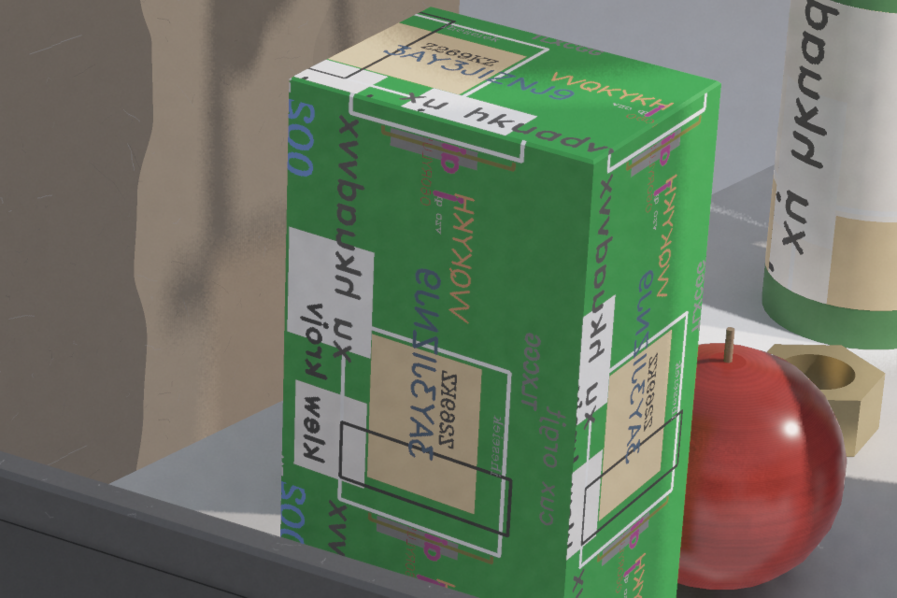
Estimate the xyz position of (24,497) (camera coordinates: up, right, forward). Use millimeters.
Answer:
(-34, -73, 505)

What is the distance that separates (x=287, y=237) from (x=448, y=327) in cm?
5.1

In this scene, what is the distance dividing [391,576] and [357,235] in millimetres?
272

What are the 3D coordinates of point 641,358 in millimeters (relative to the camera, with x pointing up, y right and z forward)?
(-15, 50, 753)

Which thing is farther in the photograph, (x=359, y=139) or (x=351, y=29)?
(x=351, y=29)

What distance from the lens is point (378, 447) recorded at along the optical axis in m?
0.768

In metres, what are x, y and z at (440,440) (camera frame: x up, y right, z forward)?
(-0.036, -0.002, 0.755)

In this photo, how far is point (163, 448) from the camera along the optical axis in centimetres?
137.5

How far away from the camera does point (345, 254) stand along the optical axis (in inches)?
29.55

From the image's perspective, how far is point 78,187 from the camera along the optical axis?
127.3cm

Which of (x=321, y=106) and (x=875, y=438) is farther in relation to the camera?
(x=875, y=438)

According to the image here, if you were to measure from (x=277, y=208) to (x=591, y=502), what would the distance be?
650mm

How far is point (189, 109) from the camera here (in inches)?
51.68

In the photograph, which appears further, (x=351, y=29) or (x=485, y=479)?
(x=351, y=29)

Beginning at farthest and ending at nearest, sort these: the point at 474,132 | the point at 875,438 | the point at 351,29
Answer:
the point at 351,29 > the point at 875,438 > the point at 474,132

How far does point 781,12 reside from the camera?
3523 mm

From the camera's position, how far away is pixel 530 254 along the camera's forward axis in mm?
719

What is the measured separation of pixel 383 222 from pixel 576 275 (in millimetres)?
56

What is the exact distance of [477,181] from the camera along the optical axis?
72.0 cm

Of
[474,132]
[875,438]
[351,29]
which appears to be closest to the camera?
[474,132]

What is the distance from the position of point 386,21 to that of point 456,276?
680mm

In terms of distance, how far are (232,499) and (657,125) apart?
228 mm

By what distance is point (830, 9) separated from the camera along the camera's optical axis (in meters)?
0.956
